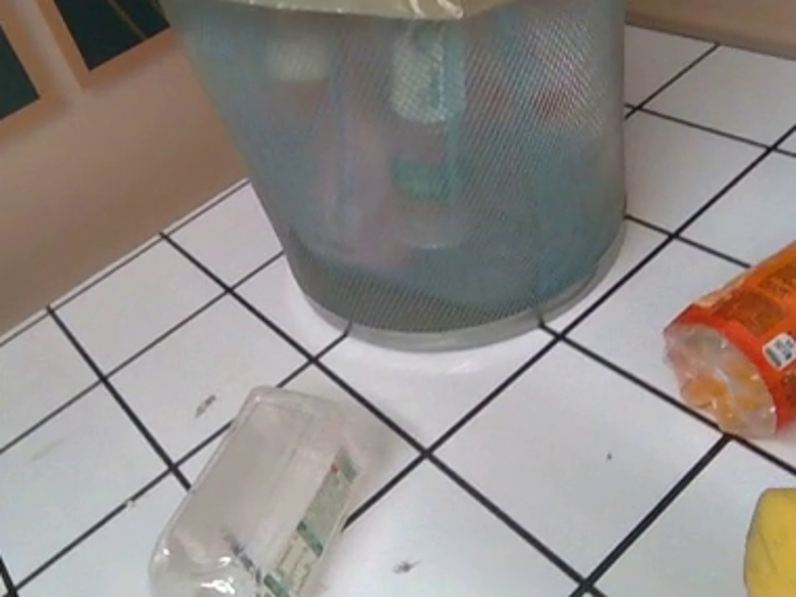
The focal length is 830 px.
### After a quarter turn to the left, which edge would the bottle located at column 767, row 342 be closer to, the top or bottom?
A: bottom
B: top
B

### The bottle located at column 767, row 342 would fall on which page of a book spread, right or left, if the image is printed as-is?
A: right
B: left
A

